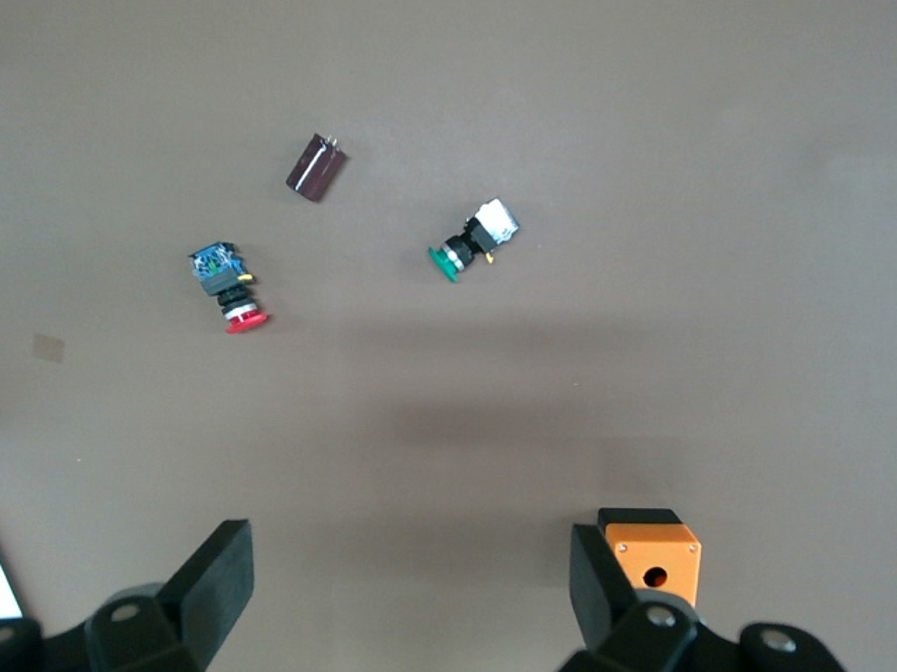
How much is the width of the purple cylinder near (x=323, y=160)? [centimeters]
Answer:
Something like 3cm.
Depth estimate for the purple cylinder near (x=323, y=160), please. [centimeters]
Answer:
46cm, roughly.
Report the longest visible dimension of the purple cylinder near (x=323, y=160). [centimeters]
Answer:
It's 5cm long.
